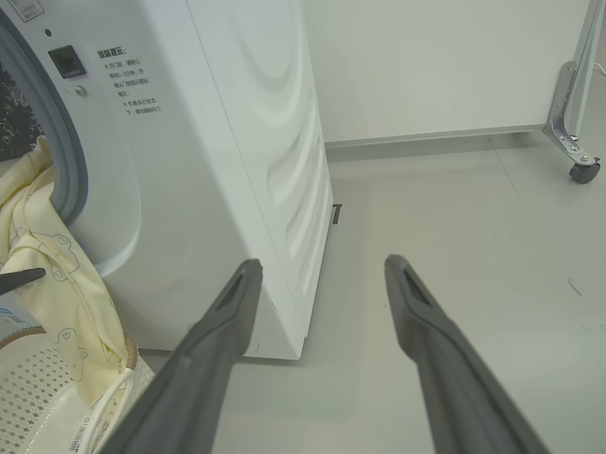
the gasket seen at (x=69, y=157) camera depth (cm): 29.9
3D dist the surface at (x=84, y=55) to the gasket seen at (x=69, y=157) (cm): 10.9
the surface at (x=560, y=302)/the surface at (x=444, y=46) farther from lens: surface at (x=444, y=46)
